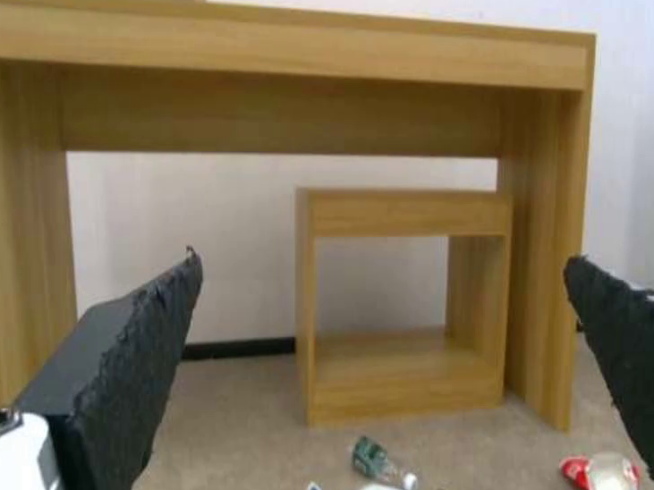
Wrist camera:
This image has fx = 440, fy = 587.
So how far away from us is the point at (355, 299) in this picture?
It's 1.65 metres away.
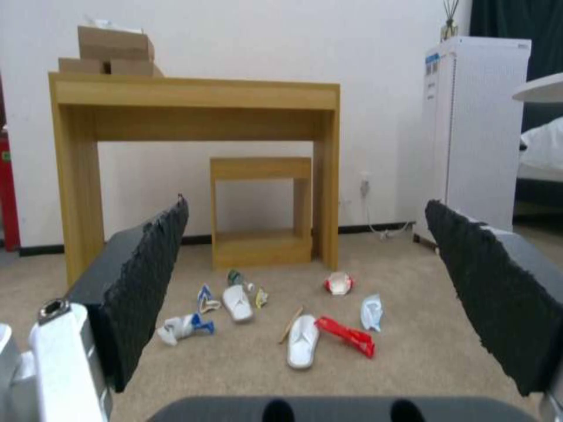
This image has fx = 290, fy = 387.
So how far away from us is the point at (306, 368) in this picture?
It's 0.89 metres away.
